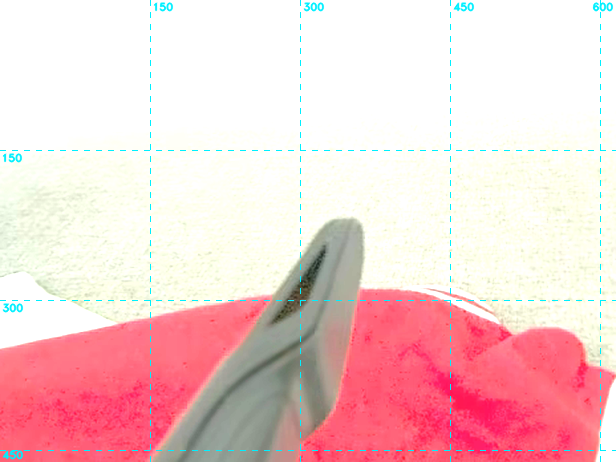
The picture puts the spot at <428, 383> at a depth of 0.255m.
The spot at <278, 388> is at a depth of 0.082m.
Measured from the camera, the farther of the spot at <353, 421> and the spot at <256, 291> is the spot at <256, 291>.
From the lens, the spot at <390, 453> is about 0.241m away.
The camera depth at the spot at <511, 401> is 0.231m.
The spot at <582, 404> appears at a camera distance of 0.228m.
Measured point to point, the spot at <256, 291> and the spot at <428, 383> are 0.116m apart.
